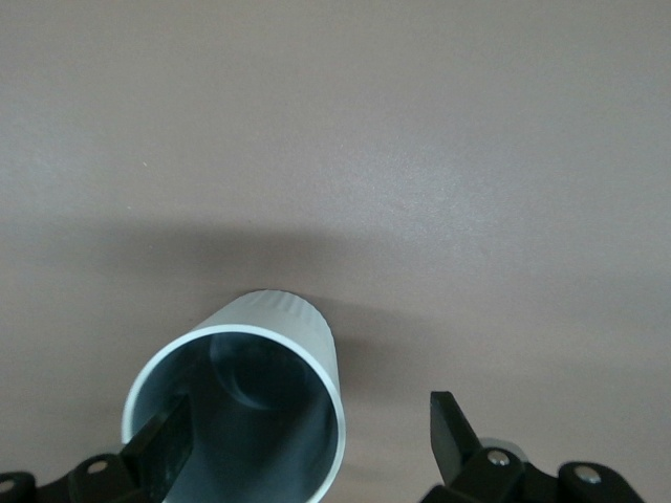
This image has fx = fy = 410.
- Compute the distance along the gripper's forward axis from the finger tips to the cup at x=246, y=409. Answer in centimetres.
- 6.1 centimetres
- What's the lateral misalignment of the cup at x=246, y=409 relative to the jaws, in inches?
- Left: 1.6 inches
